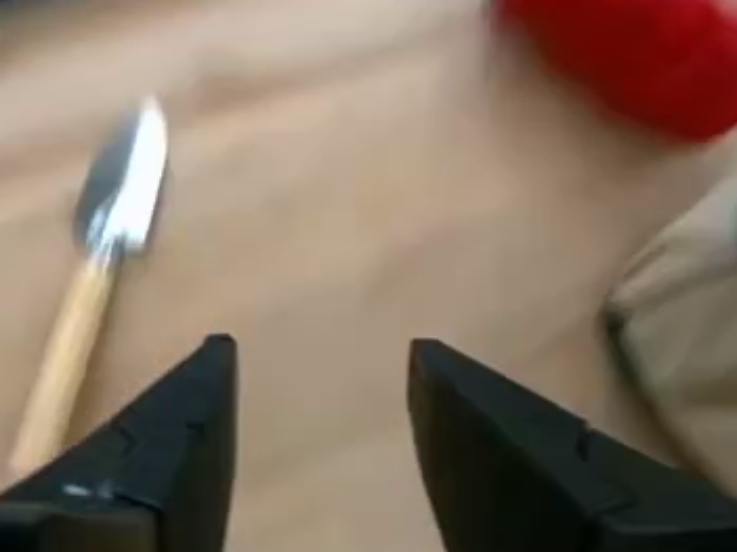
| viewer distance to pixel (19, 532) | 33 millimetres. |
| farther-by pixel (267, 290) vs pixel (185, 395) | 231 millimetres. |
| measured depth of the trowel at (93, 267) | 292 millimetres. |
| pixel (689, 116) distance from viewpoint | 340 millimetres. |
